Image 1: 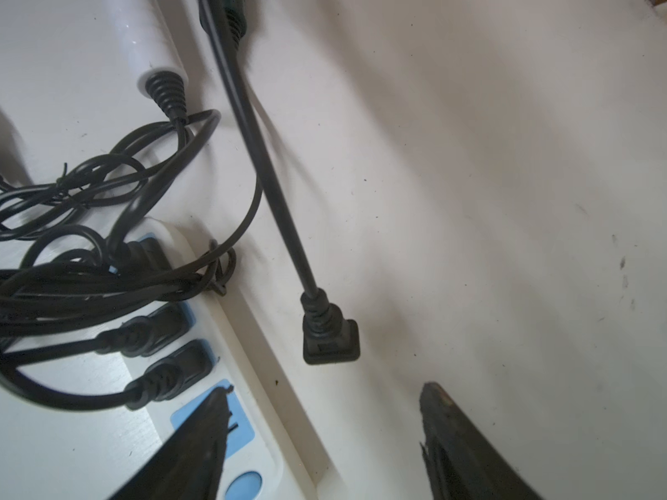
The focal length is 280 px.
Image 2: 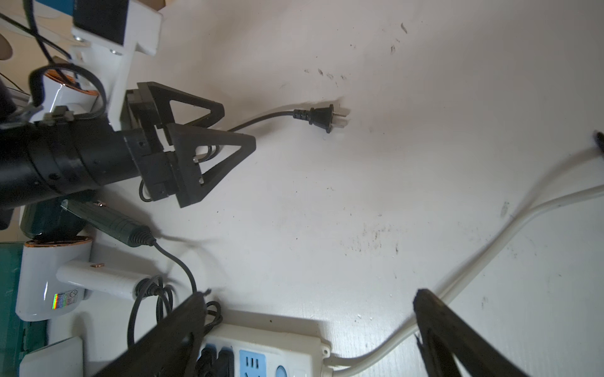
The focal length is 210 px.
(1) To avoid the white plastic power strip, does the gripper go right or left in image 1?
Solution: Right
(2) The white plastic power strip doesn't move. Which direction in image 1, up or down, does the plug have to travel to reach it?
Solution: Down
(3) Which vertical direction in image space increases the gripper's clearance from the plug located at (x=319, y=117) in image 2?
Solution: Down
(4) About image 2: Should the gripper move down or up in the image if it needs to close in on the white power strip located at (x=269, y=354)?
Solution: Down
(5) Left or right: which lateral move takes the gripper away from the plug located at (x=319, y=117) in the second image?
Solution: Left
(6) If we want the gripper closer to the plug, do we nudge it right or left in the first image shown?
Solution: Left
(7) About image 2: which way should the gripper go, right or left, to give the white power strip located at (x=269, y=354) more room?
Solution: Right
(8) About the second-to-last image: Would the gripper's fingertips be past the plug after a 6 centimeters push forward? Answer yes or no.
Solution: Yes
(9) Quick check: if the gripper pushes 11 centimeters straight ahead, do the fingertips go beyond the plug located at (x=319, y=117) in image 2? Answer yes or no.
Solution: No
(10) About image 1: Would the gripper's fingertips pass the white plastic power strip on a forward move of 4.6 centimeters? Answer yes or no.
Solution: Yes
